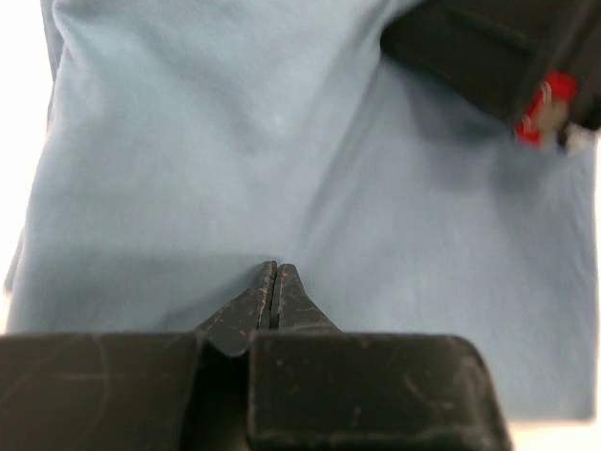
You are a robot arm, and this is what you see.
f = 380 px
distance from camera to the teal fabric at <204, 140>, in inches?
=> The depth of the teal fabric at <204, 140> is 5.4 in.
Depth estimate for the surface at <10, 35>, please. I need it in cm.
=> The surface at <10, 35> sits 13.4 cm from the camera.
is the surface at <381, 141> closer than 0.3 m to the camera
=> yes
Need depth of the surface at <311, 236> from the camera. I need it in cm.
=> From where the picture was taken, the surface at <311, 236> is about 15.4 cm away.
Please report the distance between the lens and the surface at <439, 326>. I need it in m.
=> In this image, the depth of the surface at <439, 326> is roughly 0.169 m.
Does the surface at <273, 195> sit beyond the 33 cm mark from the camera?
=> no
